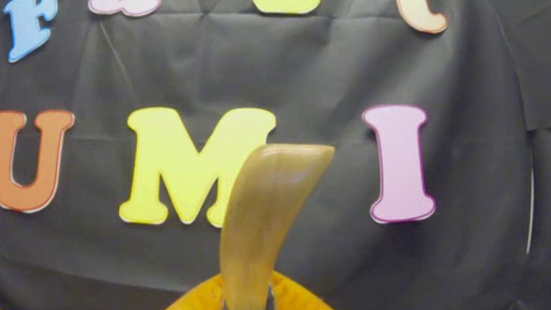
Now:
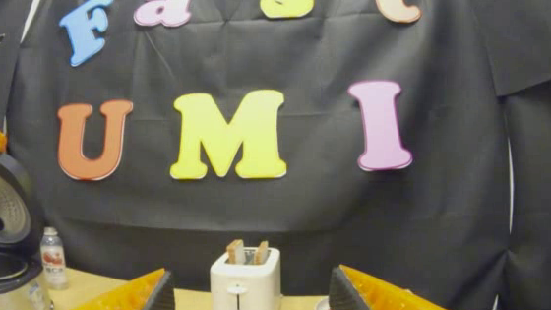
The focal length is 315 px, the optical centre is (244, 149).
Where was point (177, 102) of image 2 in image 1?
[132, 118]
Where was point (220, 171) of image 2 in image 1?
[186, 216]
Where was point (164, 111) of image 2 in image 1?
[115, 129]
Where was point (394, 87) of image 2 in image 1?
[418, 114]
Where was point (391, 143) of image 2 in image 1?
[412, 187]
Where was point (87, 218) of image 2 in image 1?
[20, 259]
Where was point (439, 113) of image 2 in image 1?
[465, 149]
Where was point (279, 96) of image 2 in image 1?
[270, 118]
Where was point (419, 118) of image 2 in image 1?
[443, 155]
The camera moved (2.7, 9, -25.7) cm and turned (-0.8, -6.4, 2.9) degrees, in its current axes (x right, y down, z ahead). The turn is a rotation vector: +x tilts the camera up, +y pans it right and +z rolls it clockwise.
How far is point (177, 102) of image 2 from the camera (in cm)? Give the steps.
Match in image 1: (132, 118)
Lens distortion: too large to triangulate
Depth ≈ 101.3 cm
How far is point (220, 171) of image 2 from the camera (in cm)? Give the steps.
Match in image 1: (186, 216)
Lens distortion: too large to triangulate
Depth ≈ 95.4 cm
